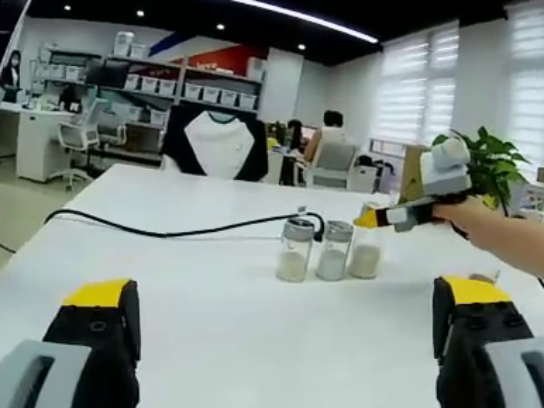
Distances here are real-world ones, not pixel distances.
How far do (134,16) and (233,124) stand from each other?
15.499 feet

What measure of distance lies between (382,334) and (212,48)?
18.082 ft

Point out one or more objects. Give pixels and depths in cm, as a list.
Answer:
- desk [251, 383]: 22.8 cm

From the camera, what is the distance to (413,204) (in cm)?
37.6

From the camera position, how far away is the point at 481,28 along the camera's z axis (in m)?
2.148

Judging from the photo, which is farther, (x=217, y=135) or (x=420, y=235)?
(x=217, y=135)

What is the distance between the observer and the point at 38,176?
243.0cm

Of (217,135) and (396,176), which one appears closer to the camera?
(217,135)

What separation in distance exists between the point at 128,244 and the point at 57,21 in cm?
608.0

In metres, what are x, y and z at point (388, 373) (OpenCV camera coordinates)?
(0.112, 0.179, 0.251)

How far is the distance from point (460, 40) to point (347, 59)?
2759mm

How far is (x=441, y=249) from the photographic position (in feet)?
2.138

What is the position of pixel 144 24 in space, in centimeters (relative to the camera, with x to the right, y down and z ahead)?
(-239.4, -312.0, 427.4)

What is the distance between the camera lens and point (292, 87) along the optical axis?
17.101 feet

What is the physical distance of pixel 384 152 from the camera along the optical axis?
12.983 feet

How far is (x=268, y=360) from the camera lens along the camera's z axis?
0.262 metres

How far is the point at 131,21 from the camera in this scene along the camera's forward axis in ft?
13.712

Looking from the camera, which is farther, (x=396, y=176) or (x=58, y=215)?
(x=396, y=176)
